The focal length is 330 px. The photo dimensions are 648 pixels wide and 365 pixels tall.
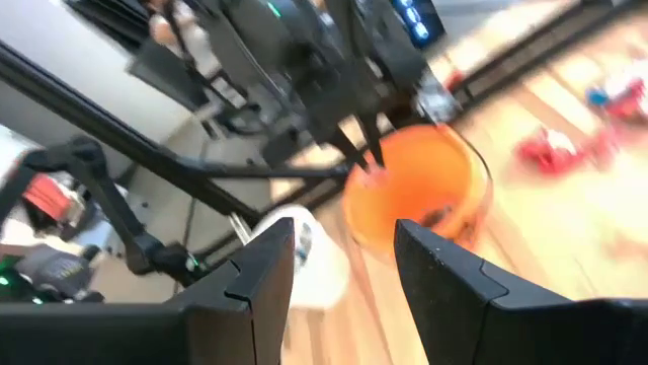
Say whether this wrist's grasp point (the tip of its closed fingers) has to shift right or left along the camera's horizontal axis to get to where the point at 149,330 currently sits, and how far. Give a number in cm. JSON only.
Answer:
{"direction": "left", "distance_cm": 2.8}

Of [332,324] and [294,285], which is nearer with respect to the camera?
[294,285]

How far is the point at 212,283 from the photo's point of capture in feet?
0.210

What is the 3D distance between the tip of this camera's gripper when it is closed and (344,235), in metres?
0.485

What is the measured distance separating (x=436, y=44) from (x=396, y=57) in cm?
205.3

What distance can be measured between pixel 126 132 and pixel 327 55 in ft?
1.195

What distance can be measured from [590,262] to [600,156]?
0.136 m

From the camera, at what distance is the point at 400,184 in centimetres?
46.6

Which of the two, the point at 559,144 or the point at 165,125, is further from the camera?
the point at 165,125

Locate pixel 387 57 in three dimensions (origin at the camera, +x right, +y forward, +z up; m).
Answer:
(0.063, 0.320, 0.119)

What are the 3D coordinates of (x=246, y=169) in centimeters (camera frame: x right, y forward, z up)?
(-13.3, 58.2, 1.9)

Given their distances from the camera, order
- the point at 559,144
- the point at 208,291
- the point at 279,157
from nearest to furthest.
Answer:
the point at 208,291
the point at 279,157
the point at 559,144

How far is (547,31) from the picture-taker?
0.536 meters

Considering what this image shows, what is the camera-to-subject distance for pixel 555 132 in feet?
1.475

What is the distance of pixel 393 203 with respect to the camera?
1.555 ft

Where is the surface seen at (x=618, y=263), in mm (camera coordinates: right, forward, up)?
(304, 335, -85)

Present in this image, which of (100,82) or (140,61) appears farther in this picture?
(100,82)

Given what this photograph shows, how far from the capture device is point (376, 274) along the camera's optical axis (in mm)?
507

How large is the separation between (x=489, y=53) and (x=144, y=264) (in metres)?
0.802

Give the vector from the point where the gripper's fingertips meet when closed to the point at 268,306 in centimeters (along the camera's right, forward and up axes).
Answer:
(-2.1, -4.2, -0.7)

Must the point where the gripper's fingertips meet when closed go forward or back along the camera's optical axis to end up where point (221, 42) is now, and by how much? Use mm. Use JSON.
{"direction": "forward", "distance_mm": 141}

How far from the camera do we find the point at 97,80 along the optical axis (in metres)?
3.670

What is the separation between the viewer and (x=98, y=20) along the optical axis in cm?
332.2

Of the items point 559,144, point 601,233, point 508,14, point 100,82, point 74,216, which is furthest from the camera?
point 100,82

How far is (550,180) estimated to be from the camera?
1.376 ft

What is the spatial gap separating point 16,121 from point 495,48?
174.64 inches

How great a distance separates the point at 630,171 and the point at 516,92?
0.204m
